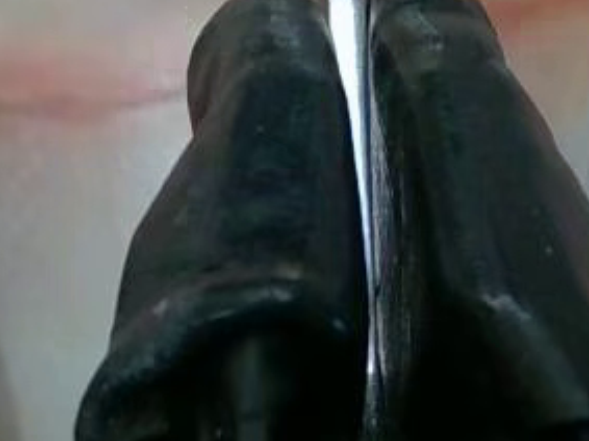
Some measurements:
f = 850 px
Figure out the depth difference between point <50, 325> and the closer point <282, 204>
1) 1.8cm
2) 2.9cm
2) 2.9cm
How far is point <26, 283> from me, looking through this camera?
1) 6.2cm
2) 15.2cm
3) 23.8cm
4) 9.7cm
4) 9.7cm
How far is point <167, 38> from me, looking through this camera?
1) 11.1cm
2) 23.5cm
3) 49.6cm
1) 11.1cm
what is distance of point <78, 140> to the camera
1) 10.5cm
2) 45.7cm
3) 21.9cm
1) 10.5cm
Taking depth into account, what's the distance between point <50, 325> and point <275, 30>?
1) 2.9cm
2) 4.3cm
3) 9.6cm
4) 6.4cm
2) 4.3cm
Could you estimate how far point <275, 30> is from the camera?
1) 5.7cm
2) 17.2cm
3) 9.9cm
3) 9.9cm
